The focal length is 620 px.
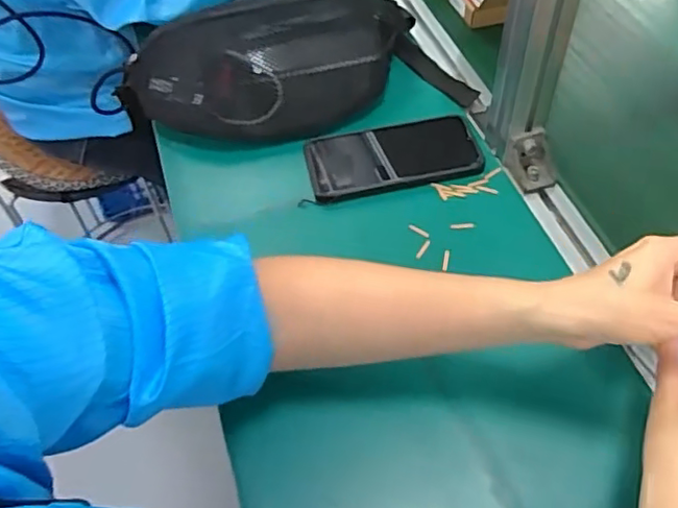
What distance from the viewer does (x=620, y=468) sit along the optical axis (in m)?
0.422

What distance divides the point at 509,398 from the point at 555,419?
3.5 centimetres

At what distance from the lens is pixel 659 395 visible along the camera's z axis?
369 mm

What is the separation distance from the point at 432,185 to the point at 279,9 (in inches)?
8.96

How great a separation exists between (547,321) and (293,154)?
33.3 cm

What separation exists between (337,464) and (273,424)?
5.3 centimetres

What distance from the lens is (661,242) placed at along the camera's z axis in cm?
37.1

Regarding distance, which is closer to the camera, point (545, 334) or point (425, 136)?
point (545, 334)

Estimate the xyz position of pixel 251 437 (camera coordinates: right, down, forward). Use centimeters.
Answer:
(-5.6, 12.5, 45.3)

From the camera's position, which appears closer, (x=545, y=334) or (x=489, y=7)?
(x=545, y=334)

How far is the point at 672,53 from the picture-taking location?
69.7 cm

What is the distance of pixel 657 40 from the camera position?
714mm

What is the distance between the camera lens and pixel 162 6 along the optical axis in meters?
0.694

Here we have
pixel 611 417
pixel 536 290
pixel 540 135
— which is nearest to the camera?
pixel 536 290

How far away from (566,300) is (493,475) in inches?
5.62

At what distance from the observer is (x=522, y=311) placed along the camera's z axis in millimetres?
368

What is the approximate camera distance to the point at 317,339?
412mm

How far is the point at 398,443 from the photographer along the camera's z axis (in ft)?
1.473

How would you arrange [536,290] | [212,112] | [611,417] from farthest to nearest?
1. [212,112]
2. [611,417]
3. [536,290]

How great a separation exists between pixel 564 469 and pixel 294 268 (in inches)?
9.04

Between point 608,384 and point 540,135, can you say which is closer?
point 608,384

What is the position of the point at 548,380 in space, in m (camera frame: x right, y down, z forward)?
(0.156, 0.092, 0.453)

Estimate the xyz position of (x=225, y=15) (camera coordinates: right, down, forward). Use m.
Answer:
(-0.105, -0.228, 0.594)
